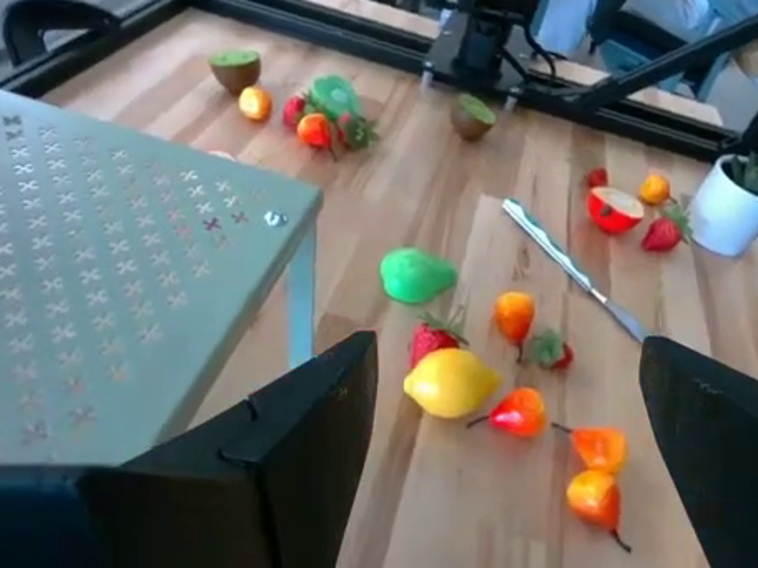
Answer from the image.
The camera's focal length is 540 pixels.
In the wrist camera frame, the gripper points at the yellow lemon seen at (451, 382) by going down.
From the end effector fingertips to the silver knife seen at (526, 220) it is 40.1 centimetres.
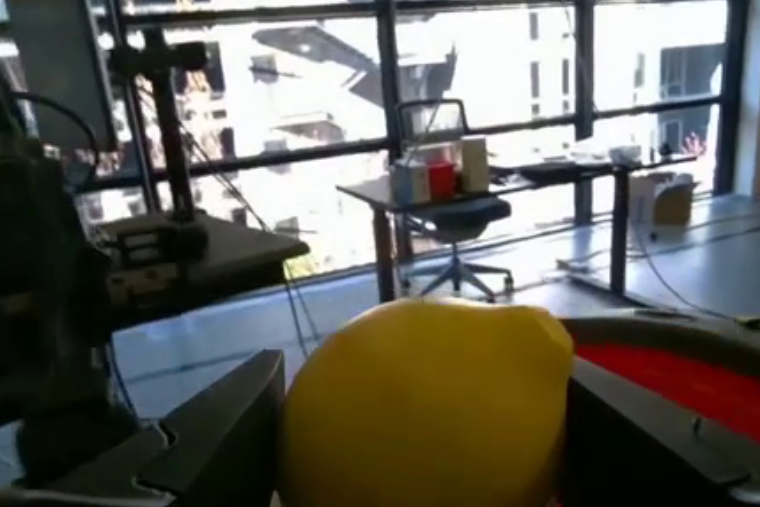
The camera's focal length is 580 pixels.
From the end effector fingertips to the yellow fruit seen at (427, 401) it is 3.2 centimetres.
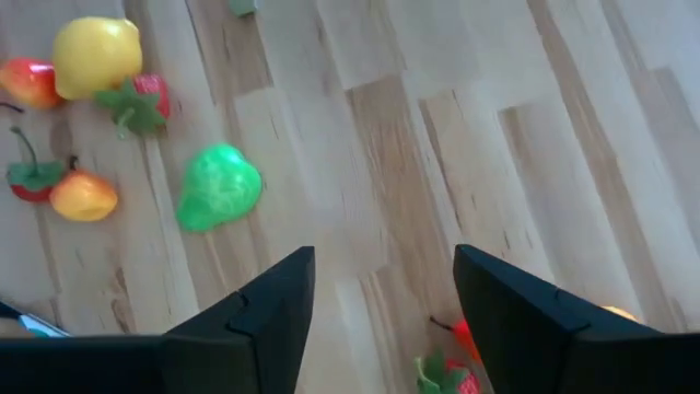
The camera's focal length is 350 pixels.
From the end effector fingertips to the strawberry seen at (137, 103) it is 19.3 centimetres.
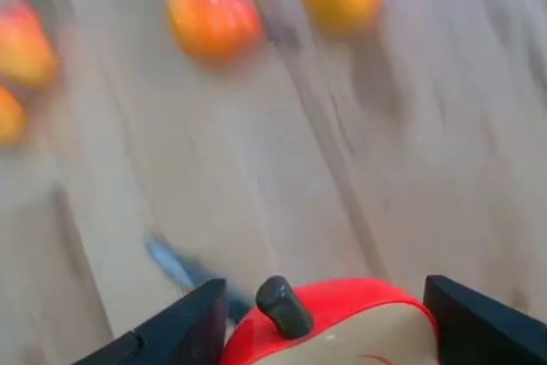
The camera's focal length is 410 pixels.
From the end effector fingertips to the orange fruit seen at (215, 24) it is 11.2 centimetres.
